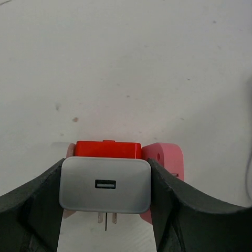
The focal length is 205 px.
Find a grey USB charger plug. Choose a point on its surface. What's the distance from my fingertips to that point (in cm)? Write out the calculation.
Where the fingertips would meet: at (108, 161), depth ≈ 14.8 cm
Grey USB charger plug: at (105, 184), depth ≈ 11.8 cm
Forward = object depth - fingertip depth = 11.8 - 14.8 = -3.0 cm
Right of the fingertips ≈ 0.0 cm
Down from the fingertips ≈ 0.8 cm
Distance = √(forward² + right² + down²) = √((-3.0)² + 0.0² + 0.8²) = 3.1 cm
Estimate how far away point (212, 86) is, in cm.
27.3
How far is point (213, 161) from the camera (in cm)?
24.9
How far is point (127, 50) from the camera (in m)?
0.274
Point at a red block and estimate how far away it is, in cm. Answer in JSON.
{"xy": [106, 148], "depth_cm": 17.9}
